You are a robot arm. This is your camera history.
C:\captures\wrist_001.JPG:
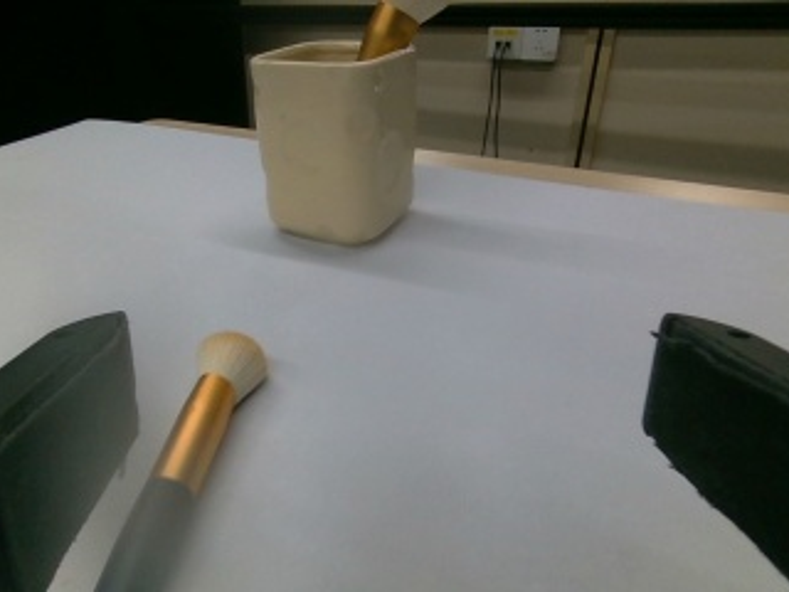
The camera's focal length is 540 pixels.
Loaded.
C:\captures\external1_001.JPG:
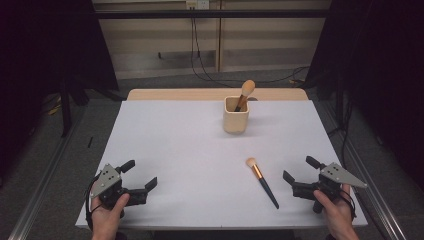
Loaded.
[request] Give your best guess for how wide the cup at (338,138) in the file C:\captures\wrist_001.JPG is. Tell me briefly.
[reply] Looks like 9.5 cm.
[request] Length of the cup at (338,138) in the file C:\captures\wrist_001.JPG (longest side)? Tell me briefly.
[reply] Roughly 13.4 cm.
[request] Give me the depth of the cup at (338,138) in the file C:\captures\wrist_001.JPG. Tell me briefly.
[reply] That's 29.6 cm.
